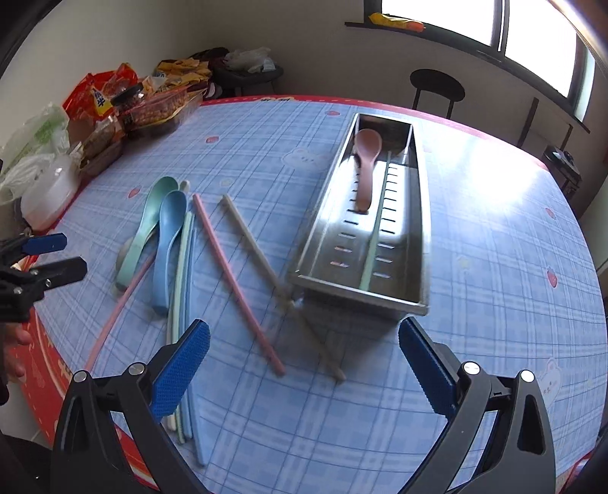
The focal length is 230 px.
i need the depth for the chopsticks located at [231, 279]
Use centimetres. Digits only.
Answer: 19.7
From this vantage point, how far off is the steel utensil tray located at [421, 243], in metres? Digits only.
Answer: 0.160
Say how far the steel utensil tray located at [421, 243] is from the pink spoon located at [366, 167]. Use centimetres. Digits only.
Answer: 12.7
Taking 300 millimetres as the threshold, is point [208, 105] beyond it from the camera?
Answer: yes
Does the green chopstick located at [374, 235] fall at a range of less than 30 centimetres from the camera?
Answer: yes
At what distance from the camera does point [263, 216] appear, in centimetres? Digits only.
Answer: 24.1
